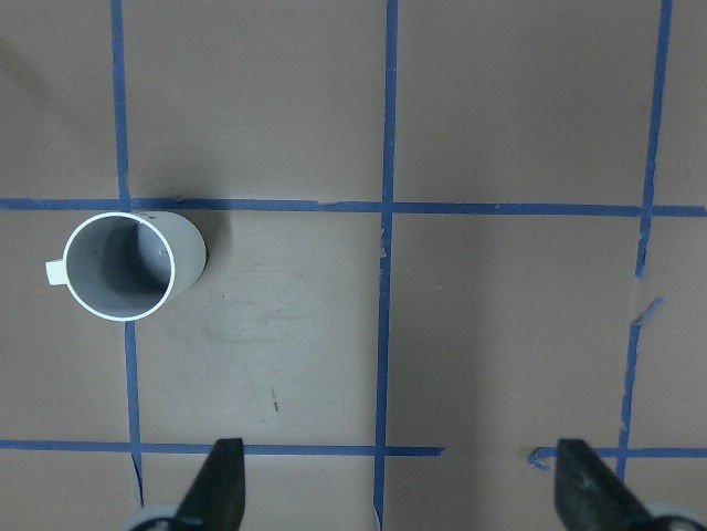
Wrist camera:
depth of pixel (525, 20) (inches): 18
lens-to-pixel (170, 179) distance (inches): 18
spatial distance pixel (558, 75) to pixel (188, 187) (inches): 14
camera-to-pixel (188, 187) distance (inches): 18
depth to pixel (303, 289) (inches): 19
